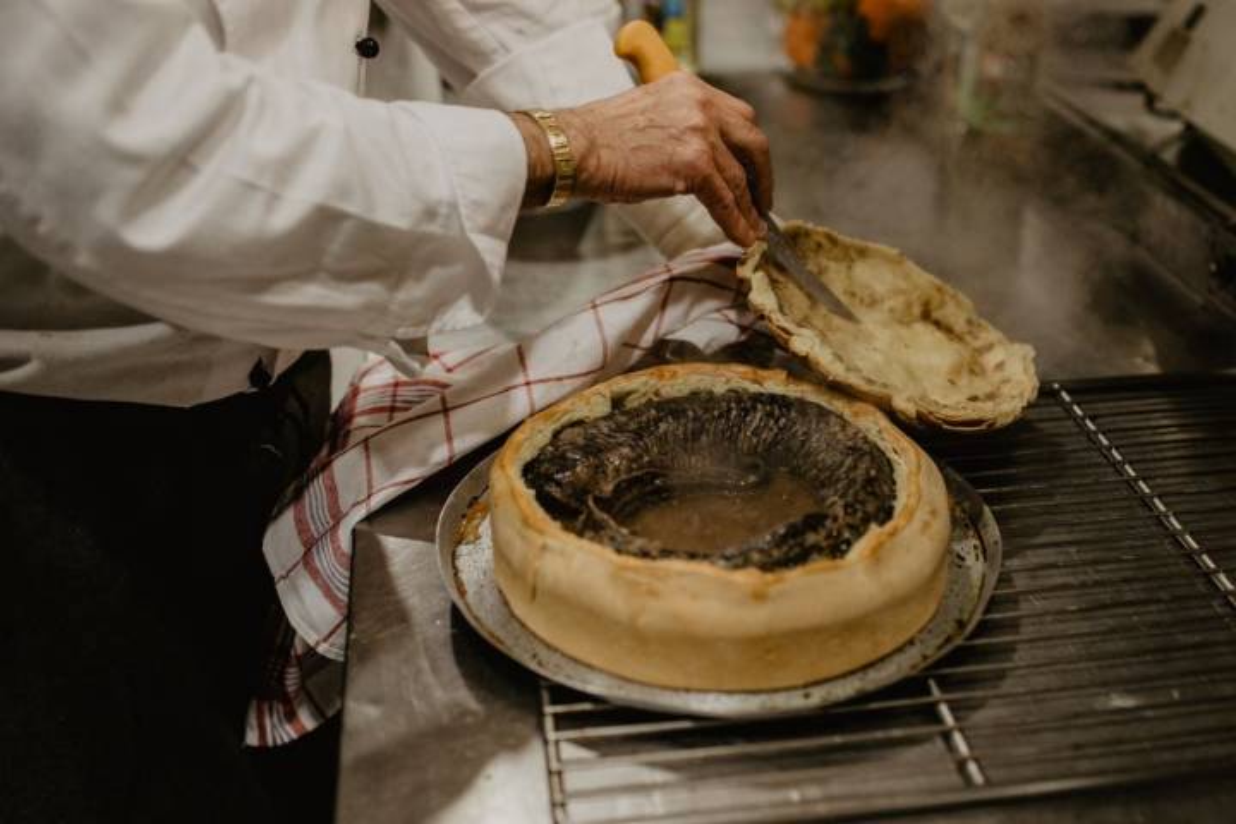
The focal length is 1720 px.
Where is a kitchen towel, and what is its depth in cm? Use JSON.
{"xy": [438, 436], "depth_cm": 105.8}
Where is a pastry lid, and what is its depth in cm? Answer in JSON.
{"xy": [893, 335], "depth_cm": 114.5}
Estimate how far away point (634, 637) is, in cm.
88.1
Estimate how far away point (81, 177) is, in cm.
83.9
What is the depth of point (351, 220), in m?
0.899
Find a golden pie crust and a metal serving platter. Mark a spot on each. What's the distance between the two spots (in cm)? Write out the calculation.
Golden pie crust: at (706, 594), depth ≈ 87.0 cm
Metal serving platter: at (704, 702), depth ≈ 87.8 cm
Gap in the image plane ≈ 5.6 cm
Depth gap = 87.8 - 87.0 = 0.8 cm
Straight-line distance = sqrt(gap in the image plane^2 + depth gap^2) = sqrt(5.6^2 + 0.8^2) = 5.7 cm
